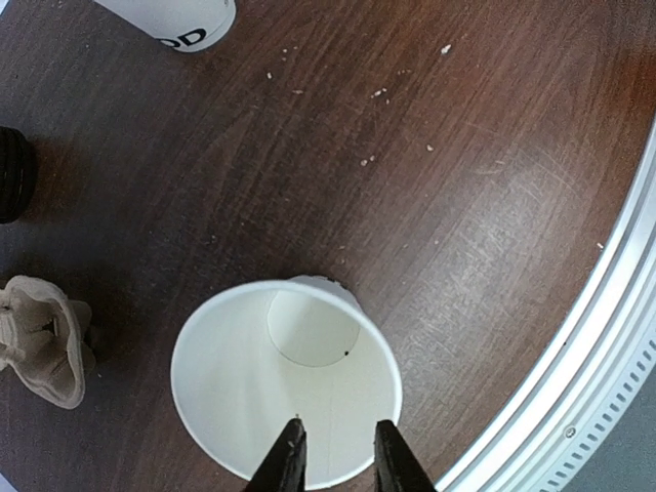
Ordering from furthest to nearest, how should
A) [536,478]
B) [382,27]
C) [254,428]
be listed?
[536,478]
[382,27]
[254,428]

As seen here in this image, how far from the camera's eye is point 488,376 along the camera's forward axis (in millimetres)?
223

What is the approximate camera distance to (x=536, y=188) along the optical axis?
0.688ft

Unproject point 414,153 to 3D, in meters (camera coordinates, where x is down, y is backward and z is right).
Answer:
(-0.066, -0.213, 0.050)

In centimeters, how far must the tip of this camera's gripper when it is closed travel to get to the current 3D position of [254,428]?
6.1

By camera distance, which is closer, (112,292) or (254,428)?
(254,428)

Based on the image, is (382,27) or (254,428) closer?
(254,428)

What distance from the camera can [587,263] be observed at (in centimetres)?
21.2

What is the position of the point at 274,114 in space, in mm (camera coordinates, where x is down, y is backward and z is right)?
(-95, -215, -42)

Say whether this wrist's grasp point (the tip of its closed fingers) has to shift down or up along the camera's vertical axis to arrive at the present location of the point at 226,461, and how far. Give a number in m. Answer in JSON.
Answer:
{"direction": "down", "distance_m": 0.032}

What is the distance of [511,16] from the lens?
0.198 m

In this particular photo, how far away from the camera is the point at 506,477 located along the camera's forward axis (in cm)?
22.9

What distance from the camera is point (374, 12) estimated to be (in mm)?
204

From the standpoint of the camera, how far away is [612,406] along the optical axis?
21.8cm

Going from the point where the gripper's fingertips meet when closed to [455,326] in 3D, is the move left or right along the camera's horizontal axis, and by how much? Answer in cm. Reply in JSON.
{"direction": "right", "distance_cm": 7.9}

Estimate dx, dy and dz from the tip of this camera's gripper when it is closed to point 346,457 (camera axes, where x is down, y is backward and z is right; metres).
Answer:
(0.025, -0.025, 0.003)

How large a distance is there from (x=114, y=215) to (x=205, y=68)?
131mm

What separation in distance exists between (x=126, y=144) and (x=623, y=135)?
393mm

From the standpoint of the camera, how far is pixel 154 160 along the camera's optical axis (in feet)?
0.729

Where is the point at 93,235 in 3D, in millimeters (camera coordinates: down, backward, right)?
(-17, -230, -196)

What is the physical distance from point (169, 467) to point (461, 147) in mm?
354

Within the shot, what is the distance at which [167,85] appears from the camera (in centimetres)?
21.6

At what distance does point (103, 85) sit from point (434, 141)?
0.268m

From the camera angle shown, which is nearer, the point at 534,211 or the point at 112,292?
the point at 534,211

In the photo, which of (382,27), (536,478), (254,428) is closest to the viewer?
(254,428)

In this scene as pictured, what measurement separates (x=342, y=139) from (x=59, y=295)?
228mm

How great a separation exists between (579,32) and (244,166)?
29.0cm
